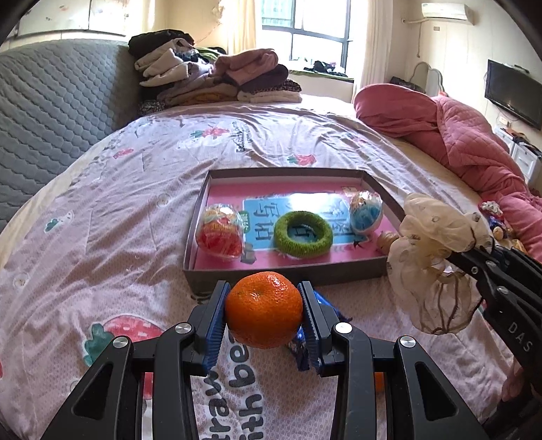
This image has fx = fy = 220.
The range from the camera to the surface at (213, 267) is 23 cm.
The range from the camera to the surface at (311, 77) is 240 cm.
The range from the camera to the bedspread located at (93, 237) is 25 cm.
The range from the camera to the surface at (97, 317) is 16 cm.
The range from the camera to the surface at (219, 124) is 65 cm.
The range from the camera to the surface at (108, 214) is 29 cm.
